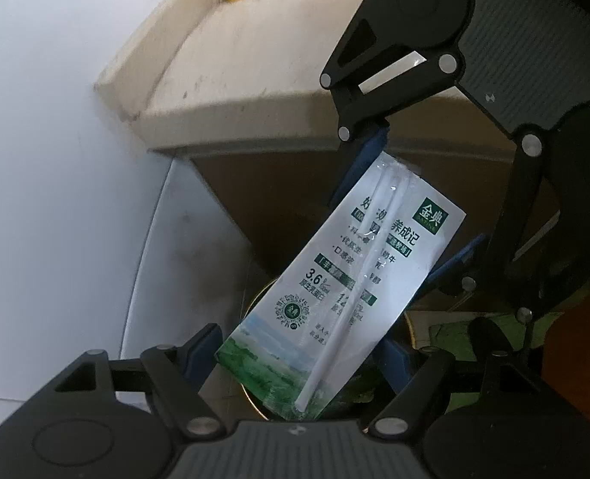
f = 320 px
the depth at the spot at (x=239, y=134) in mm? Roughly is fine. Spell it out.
two hundred twenty millimetres
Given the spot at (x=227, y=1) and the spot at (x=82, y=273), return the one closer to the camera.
the spot at (x=82, y=273)
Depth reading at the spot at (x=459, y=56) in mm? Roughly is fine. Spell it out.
seventy-one millimetres
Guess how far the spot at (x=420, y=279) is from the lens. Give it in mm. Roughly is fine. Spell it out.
one hundred nineteen millimetres
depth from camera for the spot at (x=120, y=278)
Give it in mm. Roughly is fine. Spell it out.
two hundred forty-five millimetres
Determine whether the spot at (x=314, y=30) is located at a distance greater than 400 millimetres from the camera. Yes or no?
no
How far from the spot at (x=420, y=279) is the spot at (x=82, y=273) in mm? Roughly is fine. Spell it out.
two hundred twenty-six millimetres
